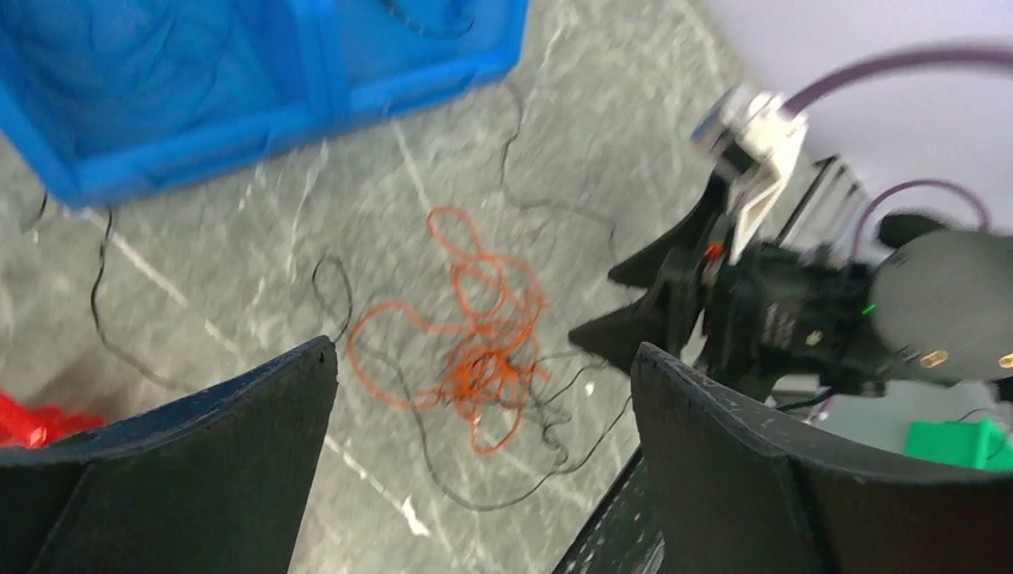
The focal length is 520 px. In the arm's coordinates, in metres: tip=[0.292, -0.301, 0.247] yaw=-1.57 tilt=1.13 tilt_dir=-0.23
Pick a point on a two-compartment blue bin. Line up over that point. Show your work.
Two-compartment blue bin: at (159, 90)
Spot straight below the gripper: (349, 373)
Offset right in the picture: about -0.135 m
Offset up in the picture: about 0.177 m
Picture right, in the arm's axes = (cos(yaw), sin(yaw)) = (cos(-1.57), sin(-1.57)) = (0.001, -1.000)
Picture up, in the arm's axes = (-sin(yaw), cos(yaw)) = (1.000, 0.001)
Move = offset right * picture right + offset up * picture up = -0.135 * (0.001, -1.000) + 0.177 * (1.000, 0.001) = (0.177, 0.135) m
Target = tip + move = (0.292, -0.301) + (0.177, 0.135) = (0.469, -0.166) m
Length of the move = sqrt(0.177^2 + 0.135^2) = 0.223 m
Lined up before the move (within 0.02 m)? 0.223 >= 0.02, so no
